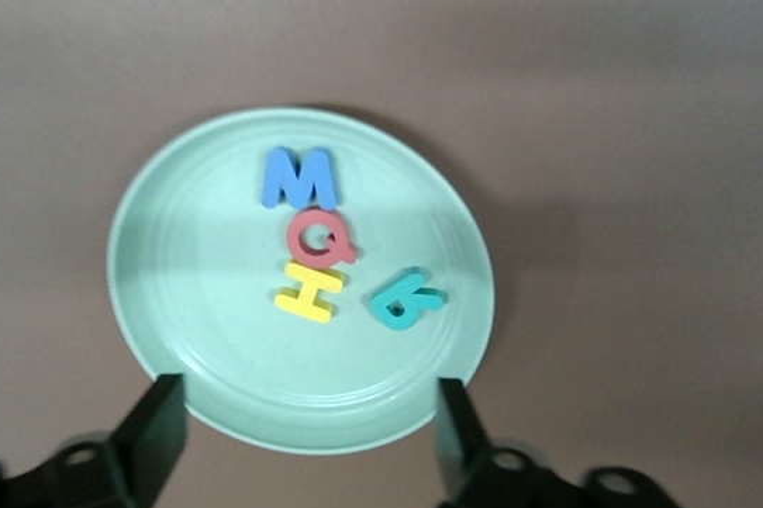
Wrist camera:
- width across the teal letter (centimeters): 3.1
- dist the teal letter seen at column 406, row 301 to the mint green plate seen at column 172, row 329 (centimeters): 13.5
